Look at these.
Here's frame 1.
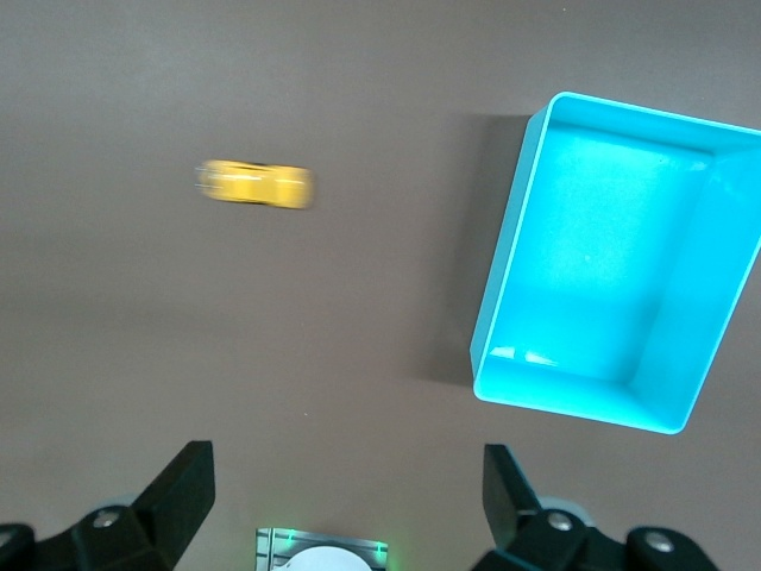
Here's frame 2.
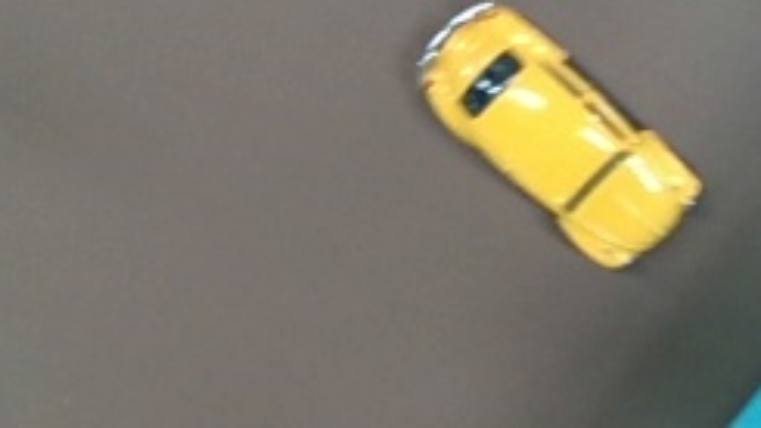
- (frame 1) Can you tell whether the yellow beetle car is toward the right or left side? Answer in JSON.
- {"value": "left"}
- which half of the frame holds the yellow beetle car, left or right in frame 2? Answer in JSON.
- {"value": "right"}
